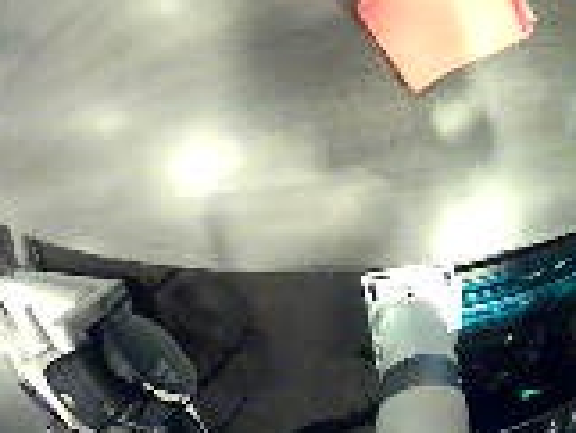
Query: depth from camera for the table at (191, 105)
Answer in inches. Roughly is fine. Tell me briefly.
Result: The table at (191, 105) lies at roughly 10 in from the camera.
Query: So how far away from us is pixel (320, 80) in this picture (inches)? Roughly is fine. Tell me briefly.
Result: The distance between the lens and pixel (320, 80) is 9 in.
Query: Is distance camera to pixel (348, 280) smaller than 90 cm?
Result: No.
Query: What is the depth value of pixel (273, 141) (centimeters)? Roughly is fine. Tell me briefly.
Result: From the viewpoint of this photo, pixel (273, 141) is 26 cm away.
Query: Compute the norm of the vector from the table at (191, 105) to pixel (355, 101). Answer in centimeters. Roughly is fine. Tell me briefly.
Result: The distance separating the table at (191, 105) and pixel (355, 101) is roughly 17 cm.
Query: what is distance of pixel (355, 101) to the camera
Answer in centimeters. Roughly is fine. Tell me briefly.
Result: The camera is separated from pixel (355, 101) by 23 cm.
